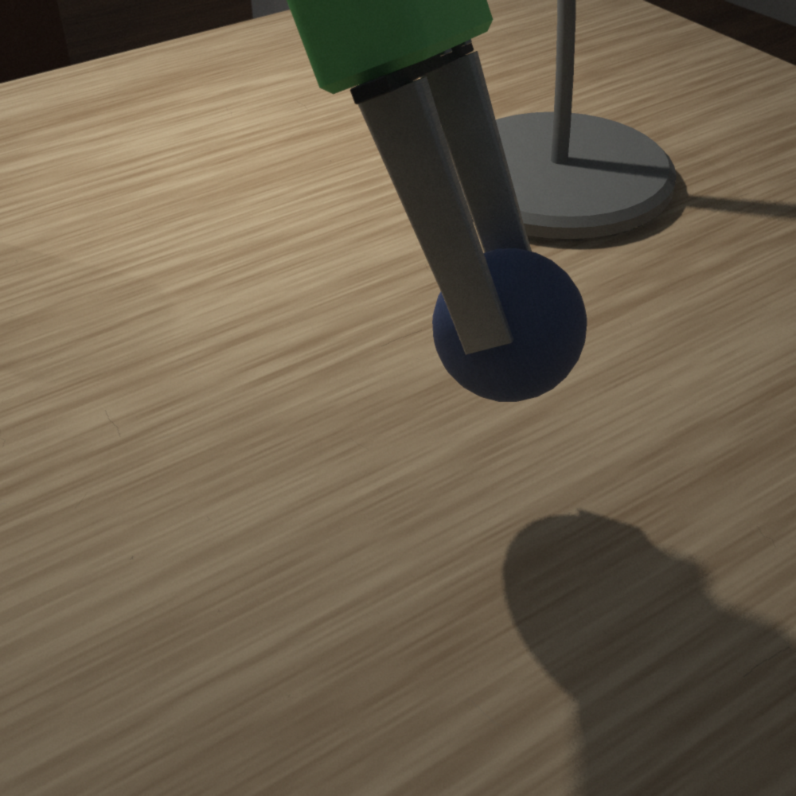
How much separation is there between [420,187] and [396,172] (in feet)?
0.035

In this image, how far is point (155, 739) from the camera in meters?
0.423

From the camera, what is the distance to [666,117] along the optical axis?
81.7 centimetres

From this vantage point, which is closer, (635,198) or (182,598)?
(182,598)

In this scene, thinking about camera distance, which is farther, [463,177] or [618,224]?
[618,224]

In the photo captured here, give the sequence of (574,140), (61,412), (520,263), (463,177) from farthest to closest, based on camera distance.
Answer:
(574,140) > (61,412) > (463,177) > (520,263)

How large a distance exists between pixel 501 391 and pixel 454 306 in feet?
0.149

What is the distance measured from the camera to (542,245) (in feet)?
2.251

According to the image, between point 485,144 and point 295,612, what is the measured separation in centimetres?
22.0

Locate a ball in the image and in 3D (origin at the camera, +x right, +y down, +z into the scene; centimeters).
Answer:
(532, 325), at (5.5, -3.0, 44.7)

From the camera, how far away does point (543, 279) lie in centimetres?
45.3

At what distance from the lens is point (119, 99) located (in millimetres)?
853

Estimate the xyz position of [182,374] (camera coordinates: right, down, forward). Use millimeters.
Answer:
(-116, -13, 593)

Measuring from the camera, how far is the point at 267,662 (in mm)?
450

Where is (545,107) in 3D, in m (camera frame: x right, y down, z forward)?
(0.111, -0.219, 0.832)

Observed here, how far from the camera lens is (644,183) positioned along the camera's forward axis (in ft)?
2.320

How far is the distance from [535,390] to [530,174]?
291 millimetres

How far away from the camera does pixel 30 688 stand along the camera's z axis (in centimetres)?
44.2
